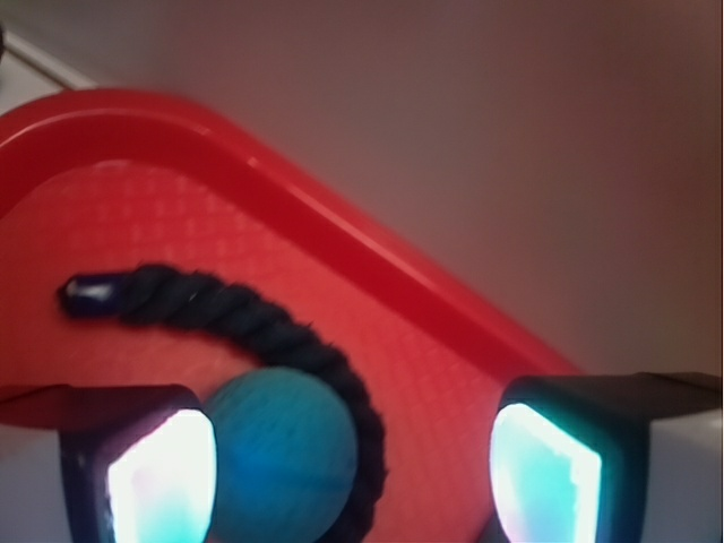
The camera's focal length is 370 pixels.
1. camera to the spot at [485, 438] distance pls
In centimeters, please.
13 cm
2. I'm wondering how far the spot at [118, 144] is from the spot at [432, 482]. In centimeters, please.
14 cm
3. Measure how far the spot at [155, 306] and the spot at [485, 438] are from each other. In centimeters, please.
12 cm
4. How far is the spot at [171, 377] from the spot at [358, 291] in centimeters?
6 cm
5. Please compare the spot at [432, 482] and the spot at [155, 306] and say which is nearer to the camera.
the spot at [155, 306]
6. Report the depth value at the spot at [358, 291]. In centimeters, please.
13 cm
7. How far does the spot at [118, 144] lie from the point of view of this shot in centimeters?
11 cm
8. Estimate how far from the lens the spot at [171, 377] is. In centimeters, please.
10 cm
